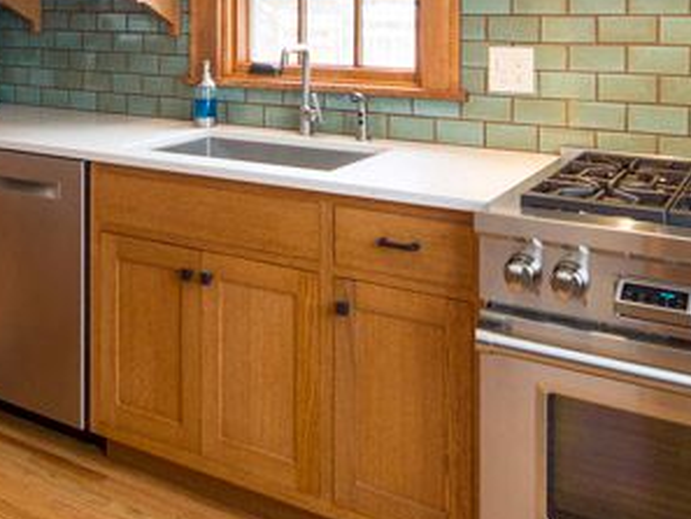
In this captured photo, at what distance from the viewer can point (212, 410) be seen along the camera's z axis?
2567 mm

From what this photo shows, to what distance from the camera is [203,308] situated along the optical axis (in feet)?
8.30

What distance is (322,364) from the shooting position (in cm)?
238

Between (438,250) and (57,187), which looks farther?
(57,187)

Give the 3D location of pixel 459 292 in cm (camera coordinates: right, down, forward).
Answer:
(24, 7, 216)

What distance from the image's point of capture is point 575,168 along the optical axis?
2341mm

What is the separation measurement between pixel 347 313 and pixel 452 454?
387 millimetres

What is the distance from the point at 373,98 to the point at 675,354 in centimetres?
130

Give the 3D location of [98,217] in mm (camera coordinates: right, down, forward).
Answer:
(-686, -116, 2651)

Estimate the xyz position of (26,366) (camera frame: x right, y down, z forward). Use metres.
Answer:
(-0.96, 0.32, 2.88)

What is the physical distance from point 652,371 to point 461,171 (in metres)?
0.73

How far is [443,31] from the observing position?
8.92 ft

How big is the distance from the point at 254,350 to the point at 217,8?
1222 mm

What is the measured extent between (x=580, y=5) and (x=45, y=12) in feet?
6.51

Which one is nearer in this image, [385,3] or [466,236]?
[466,236]

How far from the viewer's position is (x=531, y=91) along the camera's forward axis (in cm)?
265

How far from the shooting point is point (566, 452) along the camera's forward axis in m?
2.04

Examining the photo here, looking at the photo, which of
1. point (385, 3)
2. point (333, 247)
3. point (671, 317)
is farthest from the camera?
point (385, 3)

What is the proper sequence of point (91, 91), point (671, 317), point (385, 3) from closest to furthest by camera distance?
point (671, 317)
point (385, 3)
point (91, 91)

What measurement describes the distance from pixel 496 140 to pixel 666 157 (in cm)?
44

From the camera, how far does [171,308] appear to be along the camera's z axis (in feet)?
8.49

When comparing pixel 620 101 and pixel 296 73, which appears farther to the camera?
pixel 296 73

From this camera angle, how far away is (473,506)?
222 centimetres
